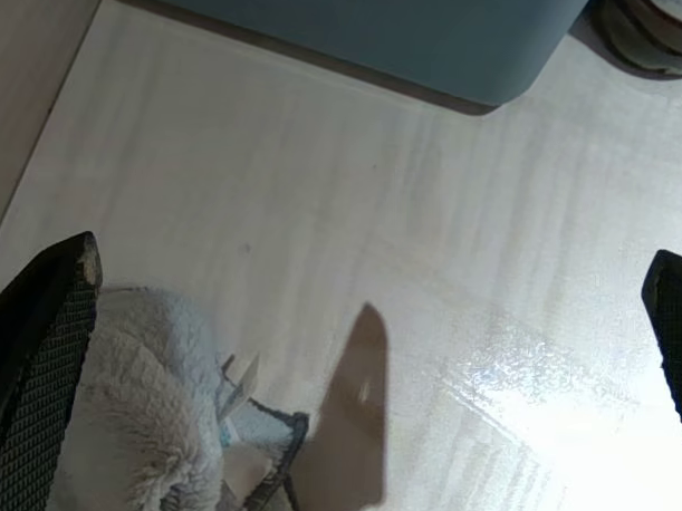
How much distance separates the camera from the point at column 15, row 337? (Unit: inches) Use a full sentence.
In this image, the depth of the point at column 15, row 337 is roughly 3.7 in.
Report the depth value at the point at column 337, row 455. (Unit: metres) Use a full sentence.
In this image, the depth of the point at column 337, row 455 is roughly 0.243 m.
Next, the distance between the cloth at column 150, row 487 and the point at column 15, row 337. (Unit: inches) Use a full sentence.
The real-world distance between the cloth at column 150, row 487 and the point at column 15, row 337 is approximately 2.4 in.
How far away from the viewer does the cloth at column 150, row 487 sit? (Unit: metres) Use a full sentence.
The range from the camera to the cloth at column 150, row 487 is 0.143 m.
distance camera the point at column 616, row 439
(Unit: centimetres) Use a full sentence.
The z-distance from the camera to the point at column 616, row 439 is 25.1 cm.
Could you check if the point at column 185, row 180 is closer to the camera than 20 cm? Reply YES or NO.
NO.
